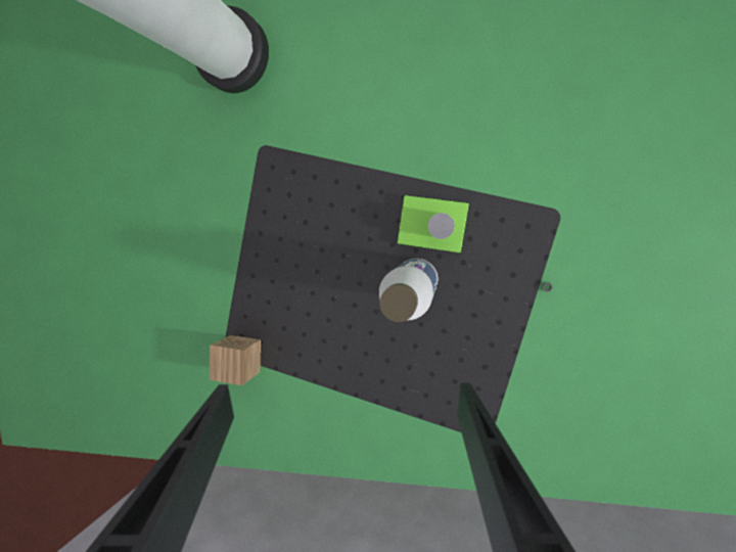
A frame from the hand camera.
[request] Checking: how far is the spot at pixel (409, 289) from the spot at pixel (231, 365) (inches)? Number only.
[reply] 11
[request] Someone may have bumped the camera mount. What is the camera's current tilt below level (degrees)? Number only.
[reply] 75
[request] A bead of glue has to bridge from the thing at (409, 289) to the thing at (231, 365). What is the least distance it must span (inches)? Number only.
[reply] 8
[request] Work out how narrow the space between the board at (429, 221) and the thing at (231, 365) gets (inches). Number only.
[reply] 9
